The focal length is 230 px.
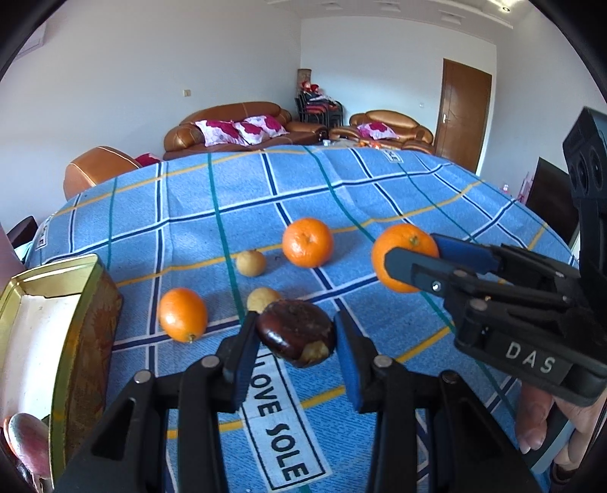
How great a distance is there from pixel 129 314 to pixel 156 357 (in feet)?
0.20

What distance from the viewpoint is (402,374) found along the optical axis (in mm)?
68

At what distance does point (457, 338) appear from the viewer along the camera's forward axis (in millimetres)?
62

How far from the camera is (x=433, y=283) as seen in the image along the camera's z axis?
9.5cm

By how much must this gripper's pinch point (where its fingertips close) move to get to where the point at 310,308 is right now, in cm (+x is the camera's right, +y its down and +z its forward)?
(0.7, -1.1, -1.9)

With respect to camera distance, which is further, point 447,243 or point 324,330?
point 447,243

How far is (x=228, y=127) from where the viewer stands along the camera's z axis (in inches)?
80.78

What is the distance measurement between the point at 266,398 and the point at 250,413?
1.4 cm

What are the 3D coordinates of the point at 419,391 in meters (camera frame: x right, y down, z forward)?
(0.043, 0.046, 0.063)

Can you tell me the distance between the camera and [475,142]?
2684mm

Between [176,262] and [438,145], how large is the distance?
4301 mm

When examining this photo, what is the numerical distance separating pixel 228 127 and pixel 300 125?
4.513 feet

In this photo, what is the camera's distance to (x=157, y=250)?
232mm

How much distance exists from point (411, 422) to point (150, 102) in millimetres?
2805

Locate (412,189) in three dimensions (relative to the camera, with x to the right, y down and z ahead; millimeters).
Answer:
(189, -114, 331)

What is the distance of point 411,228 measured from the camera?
5.24 inches

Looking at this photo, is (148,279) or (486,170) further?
(486,170)

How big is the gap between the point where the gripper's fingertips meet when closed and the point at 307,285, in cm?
7.2

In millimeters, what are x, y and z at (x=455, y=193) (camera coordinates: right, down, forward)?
(278, -115, 323)

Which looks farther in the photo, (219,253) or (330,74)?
(330,74)

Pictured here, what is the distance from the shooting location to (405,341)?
0.507 ft

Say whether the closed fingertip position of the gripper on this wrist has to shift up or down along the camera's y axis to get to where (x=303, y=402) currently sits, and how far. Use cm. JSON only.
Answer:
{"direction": "down", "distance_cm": 5.2}

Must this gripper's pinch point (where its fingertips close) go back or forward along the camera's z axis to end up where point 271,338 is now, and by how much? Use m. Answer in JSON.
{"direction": "back", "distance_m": 0.033}

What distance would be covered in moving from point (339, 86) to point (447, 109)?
6.345ft

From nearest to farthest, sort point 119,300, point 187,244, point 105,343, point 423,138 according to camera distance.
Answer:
point 105,343 → point 119,300 → point 187,244 → point 423,138

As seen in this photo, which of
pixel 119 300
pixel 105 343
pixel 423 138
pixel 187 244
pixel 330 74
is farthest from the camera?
pixel 330 74

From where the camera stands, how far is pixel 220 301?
0.18m
